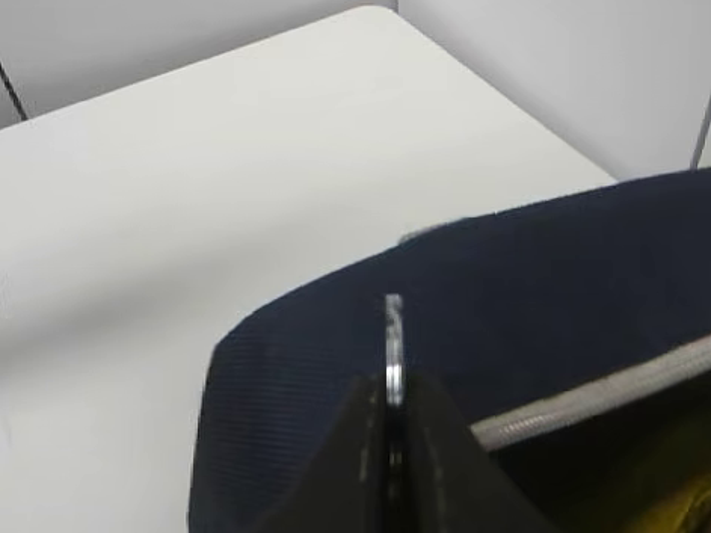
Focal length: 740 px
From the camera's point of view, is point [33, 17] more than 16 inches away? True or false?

true

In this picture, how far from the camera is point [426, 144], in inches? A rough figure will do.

24 inches

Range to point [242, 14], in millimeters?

737 millimeters

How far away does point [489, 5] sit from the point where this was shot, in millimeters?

624 millimeters

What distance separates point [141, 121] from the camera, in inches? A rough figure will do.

27 inches

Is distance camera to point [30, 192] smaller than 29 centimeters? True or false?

false

